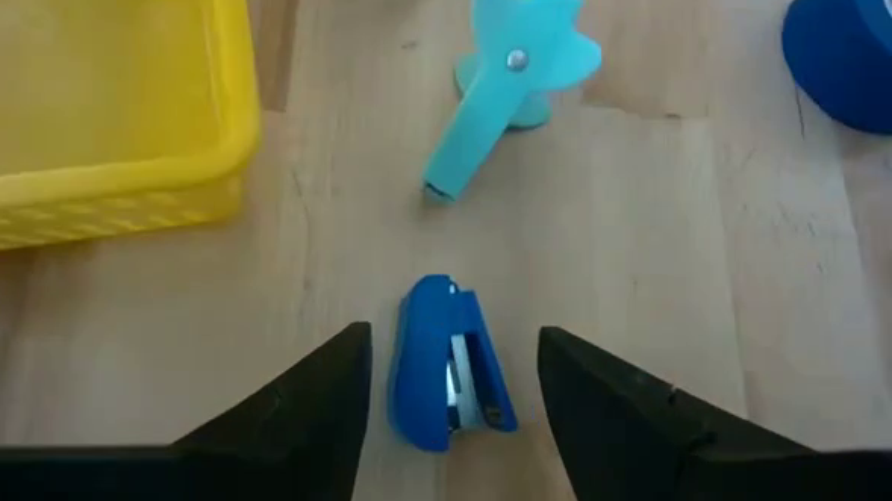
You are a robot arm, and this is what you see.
1. Measured only along the gripper's pointing direction, how far away from the fingertips is the yellow bin near (74, 120) in m?
Around 0.035m
2. Right or left: which way to slide the gripper toward the light blue staple remover near (508, 76)?
Right
3. The gripper should point straight at the yellow bin near (74, 120). How far must it move in each in-plane direction in m?
0.098m left; 0.046m up
4. To aim straight at the small blue stapler near (447, 360), how far up or down in the tool frame should the gripper travel in m?
0.005m down
5. Which way, and how far, should the hand shift sideways to be centered on the small blue stapler near (447, 360) in m?
0.002m left
